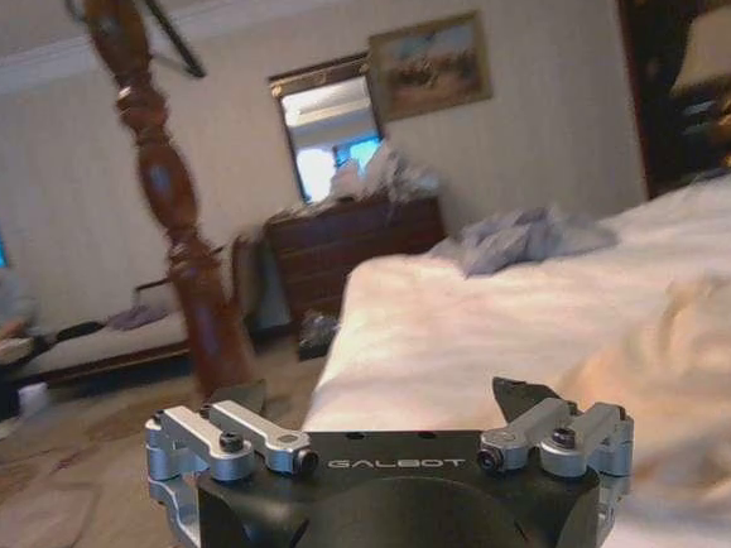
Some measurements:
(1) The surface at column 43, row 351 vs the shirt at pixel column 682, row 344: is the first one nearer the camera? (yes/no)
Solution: No
